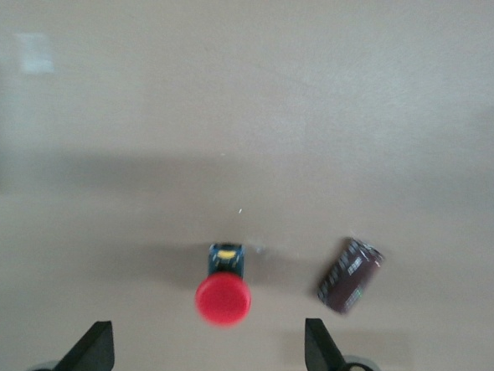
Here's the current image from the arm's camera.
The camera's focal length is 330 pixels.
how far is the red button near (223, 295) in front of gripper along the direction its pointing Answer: ~2.4 inches.
